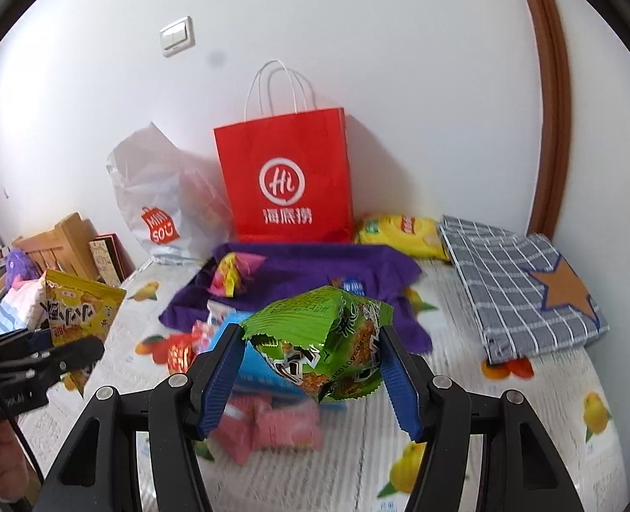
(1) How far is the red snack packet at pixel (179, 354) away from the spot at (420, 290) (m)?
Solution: 0.358 metres
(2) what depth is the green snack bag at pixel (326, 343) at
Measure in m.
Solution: 0.091 metres
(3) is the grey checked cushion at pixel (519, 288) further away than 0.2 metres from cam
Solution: Yes
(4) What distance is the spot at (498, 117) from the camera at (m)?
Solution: 0.387 metres
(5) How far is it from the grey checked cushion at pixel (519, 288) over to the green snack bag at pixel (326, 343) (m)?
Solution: 0.410 metres
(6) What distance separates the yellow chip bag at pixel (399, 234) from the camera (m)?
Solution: 0.479 metres
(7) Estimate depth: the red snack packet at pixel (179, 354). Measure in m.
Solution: 0.282 metres
